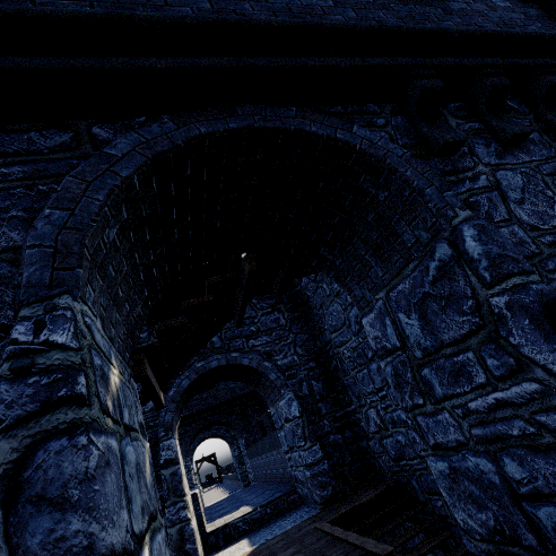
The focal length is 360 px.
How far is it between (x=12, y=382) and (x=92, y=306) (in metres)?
0.75

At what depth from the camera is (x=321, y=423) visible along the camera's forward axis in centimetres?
988

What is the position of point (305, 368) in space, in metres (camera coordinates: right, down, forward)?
(0.85, 2.59, 10.49)

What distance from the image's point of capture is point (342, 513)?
7561mm

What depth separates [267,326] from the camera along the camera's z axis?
10.9m

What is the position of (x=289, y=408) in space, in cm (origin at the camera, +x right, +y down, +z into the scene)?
(37, 342, 970)

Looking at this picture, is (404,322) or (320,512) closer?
(404,322)

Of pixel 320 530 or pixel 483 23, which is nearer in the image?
pixel 483 23

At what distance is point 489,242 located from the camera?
2771mm

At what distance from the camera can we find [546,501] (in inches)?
108

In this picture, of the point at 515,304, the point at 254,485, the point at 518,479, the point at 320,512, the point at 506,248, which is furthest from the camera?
the point at 254,485

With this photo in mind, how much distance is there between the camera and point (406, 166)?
3191 millimetres

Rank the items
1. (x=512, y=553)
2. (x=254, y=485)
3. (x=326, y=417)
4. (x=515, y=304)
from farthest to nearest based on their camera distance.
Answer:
(x=254, y=485) → (x=326, y=417) → (x=512, y=553) → (x=515, y=304)

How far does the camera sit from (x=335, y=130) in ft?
10.6

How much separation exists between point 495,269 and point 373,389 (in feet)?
20.5

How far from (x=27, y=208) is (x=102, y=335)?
945mm

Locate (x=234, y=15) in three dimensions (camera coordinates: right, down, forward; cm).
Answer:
(-37, -230, 310)

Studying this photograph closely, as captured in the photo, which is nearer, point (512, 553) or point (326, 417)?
point (512, 553)

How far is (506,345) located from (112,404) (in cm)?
286

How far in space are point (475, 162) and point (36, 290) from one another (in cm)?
390

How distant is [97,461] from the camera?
1.81 meters

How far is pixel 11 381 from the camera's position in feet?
5.95

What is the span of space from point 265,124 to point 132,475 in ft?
9.20
